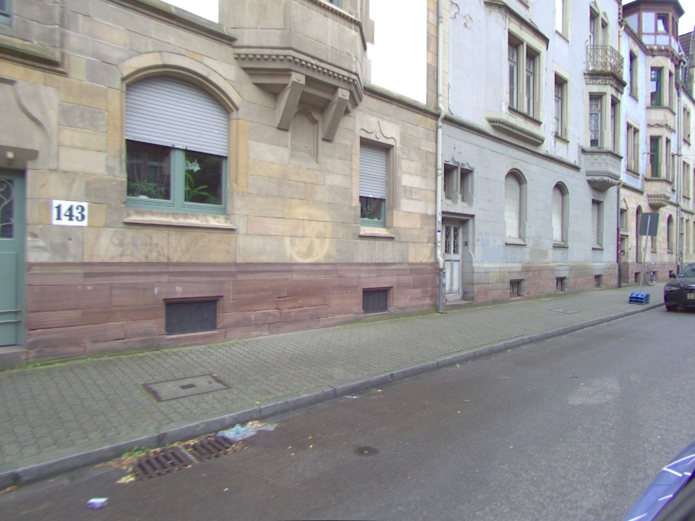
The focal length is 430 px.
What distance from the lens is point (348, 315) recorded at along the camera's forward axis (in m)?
8.49

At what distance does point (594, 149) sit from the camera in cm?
1708

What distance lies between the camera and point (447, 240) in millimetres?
11567

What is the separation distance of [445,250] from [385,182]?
364 cm

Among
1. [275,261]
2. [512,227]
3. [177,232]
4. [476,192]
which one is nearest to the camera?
[177,232]

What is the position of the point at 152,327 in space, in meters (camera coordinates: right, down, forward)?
(-2.73, 0.90, 5.93)

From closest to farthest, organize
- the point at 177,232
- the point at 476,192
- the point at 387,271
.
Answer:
1. the point at 177,232
2. the point at 387,271
3. the point at 476,192

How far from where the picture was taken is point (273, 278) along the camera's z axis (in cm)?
728

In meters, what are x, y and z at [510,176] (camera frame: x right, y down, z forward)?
(4.99, -2.47, 13.43)

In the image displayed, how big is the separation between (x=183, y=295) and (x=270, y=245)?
171cm

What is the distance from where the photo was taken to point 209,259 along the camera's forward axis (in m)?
6.53

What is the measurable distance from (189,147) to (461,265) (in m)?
7.89

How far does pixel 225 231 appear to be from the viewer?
669 centimetres

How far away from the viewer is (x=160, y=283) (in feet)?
19.7

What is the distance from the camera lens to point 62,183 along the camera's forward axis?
5.19 m

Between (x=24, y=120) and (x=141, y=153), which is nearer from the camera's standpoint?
(x=24, y=120)

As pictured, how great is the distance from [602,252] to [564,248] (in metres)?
3.87

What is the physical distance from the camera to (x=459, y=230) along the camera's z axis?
11.8 meters

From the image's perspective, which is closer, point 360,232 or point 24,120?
point 24,120

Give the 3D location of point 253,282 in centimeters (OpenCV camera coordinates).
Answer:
(-154, 35, 704)

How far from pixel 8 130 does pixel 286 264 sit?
13.9 ft

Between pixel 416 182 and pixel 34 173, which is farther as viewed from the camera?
pixel 416 182

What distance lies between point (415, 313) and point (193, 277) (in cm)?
529
